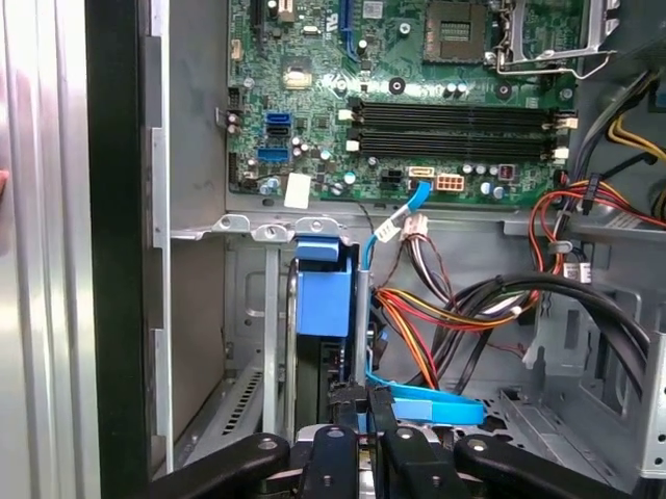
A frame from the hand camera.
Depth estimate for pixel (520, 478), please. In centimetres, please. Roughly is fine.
10 centimetres.

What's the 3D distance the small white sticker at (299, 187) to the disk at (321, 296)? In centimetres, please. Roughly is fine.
10 centimetres.

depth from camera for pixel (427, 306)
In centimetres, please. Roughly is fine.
26 centimetres.

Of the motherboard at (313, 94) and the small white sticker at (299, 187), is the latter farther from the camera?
No.

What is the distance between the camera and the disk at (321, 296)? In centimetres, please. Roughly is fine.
17 centimetres.

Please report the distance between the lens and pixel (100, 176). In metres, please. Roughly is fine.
0.15 metres.

